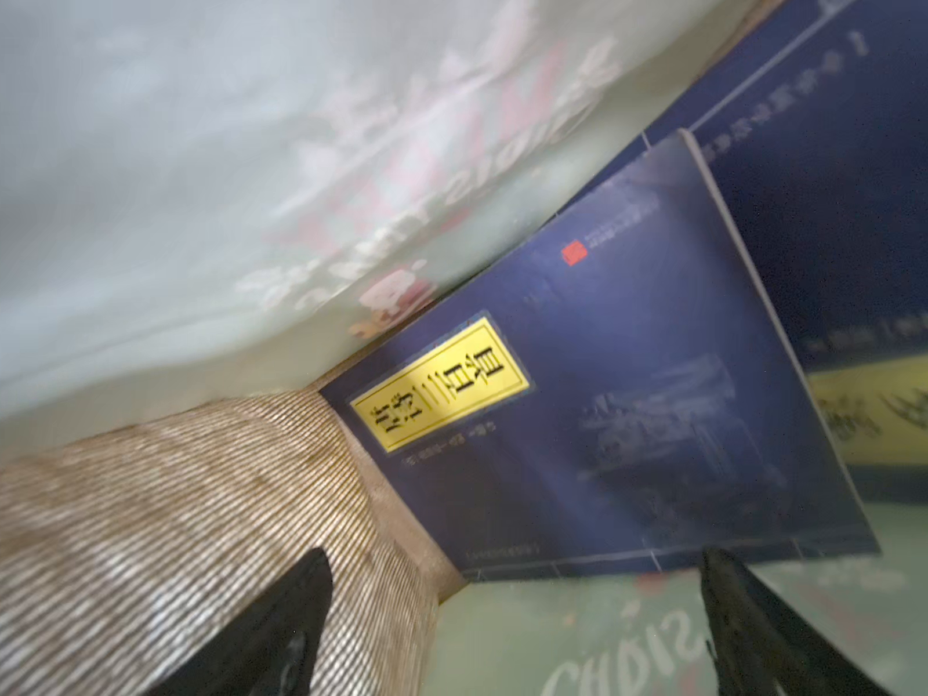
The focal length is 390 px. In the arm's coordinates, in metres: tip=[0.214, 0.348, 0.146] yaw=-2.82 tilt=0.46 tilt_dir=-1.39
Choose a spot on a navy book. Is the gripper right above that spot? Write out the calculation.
Navy book: pixel (584, 419)
Spot straight below the gripper: (508, 469)
Gap right in the image ≈ 0.026 m
Gap up in the image ≈ 0.025 m
Image right, in the arm's axes = (cos(yaw), sin(yaw)) = (cos(-2.82), sin(-2.82)) = (-0.949, -0.316)
Image up, in the arm's axes = (-sin(yaw), cos(yaw)) = (0.316, -0.949)
Move = gap right × image right + gap up × image up = 0.026 × (-0.949, -0.316) + 0.025 × (0.316, -0.949) = (-0.017, -0.032) m
New position = tip + move = (0.214, 0.348) + (-0.017, -0.032) = (0.197, 0.316) m
Length of the move = √((-0.017)² + (-0.032)²) = 0.036 m
Lined up (within 0.02 m)? 0.036 ≥ 0.02, so no
